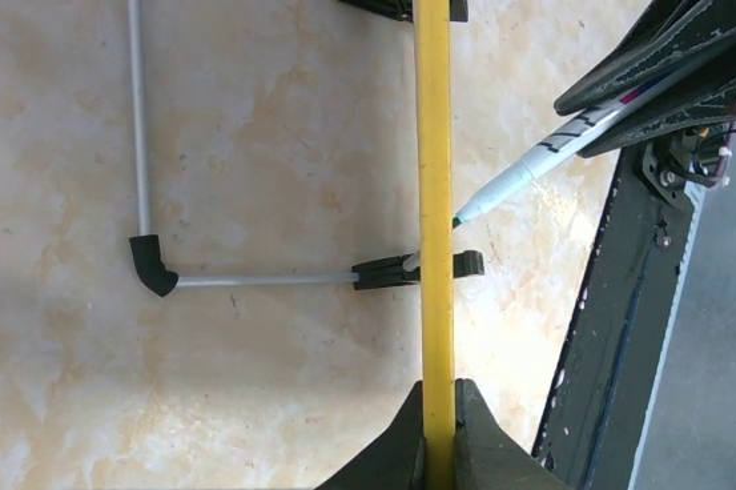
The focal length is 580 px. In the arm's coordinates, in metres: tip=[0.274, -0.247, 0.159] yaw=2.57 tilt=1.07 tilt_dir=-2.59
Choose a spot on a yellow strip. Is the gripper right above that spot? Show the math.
Yellow strip: at (441, 365)
Spot straight below the gripper: (244, 370)
Gap right in the image ≈ -0.026 m (as if seen from straight overhead; perspective puts the point's pixel right of the landing spot)
Gap up in the image ≈ 0.009 m
Image right, in the arm's axes = (cos(yaw), sin(yaw)) = (cos(2.57), sin(2.57)) = (-0.841, 0.541)
Image up, in the arm's axes = (-sin(yaw), cos(yaw)) = (-0.541, -0.841)
Move = gap right × image right + gap up × image up = -0.026 × (-0.841, 0.541) + 0.009 × (-0.541, -0.841) = (0.017, -0.022) m
New position = tip + move = (0.274, -0.247) + (0.017, -0.022) = (0.291, -0.269) m
Length of the move = √(0.017² + (-0.022)²) = 0.028 m
Lined up (within 0.02 m)? 0.028 ≥ 0.02, so no
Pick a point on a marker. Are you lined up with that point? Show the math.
Marker: at (586, 127)
Spot straight below the gripper: (244, 370)
Gap right in the image ≈ 0.061 m
Gap up in the image ≈ 0.086 m
Image right, in the arm's axes = (cos(yaw), sin(yaw)) = (cos(2.57), sin(2.57)) = (-0.841, 0.541)
Image up, in the arm's axes = (-sin(yaw), cos(yaw)) = (-0.541, -0.841)
Move = gap right × image right + gap up × image up = 0.061 × (-0.841, 0.541) + 0.086 × (-0.541, -0.841) = (-0.098, -0.039) m
New position = tip + move = (0.274, -0.247) + (-0.098, -0.039) = (0.176, -0.286) m
Length of the move = √((-0.098)² + (-0.039)²) = 0.105 m
Lined up (within 0.02 m)? 0.105 ≥ 0.02, so no
